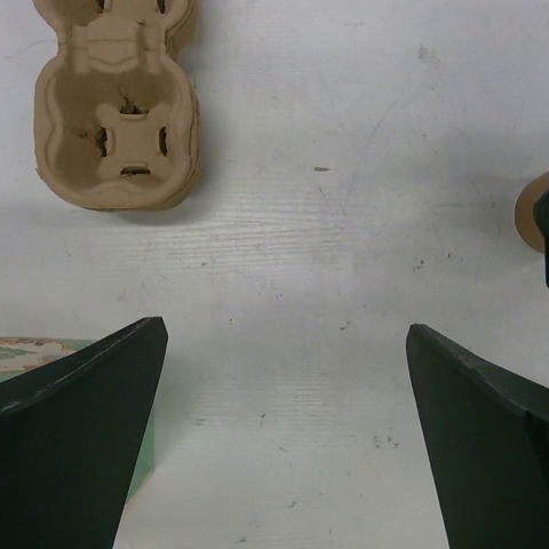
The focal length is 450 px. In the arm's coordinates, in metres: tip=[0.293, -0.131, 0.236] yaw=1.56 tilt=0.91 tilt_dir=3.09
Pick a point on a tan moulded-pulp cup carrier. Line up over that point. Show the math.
Tan moulded-pulp cup carrier: pixel (117, 119)
Where the gripper would land: (284, 305)
Gap right in the image ~ -0.126 m
Gap up in the image ~ 0.139 m
Image right, in the arm's axes = (cos(yaw), sin(yaw)) = (cos(1.56), sin(1.56)) = (0.011, 1.000)
Image up, in the arm's axes = (-sin(yaw), cos(yaw)) = (-1.000, 0.011)
Move = gap right * image right + gap up * image up = -0.126 * (0.011, 1.000) + 0.139 * (-1.000, 0.011) = (-0.140, -0.124) m
New position = tip + move = (0.293, -0.131) + (-0.140, -0.124) = (0.153, -0.255) m
Length of the move = sqrt((-0.140)**2 + (-0.124)**2) = 0.187 m
Already lined up (within 0.02 m)? 0.187 >= 0.02, so no
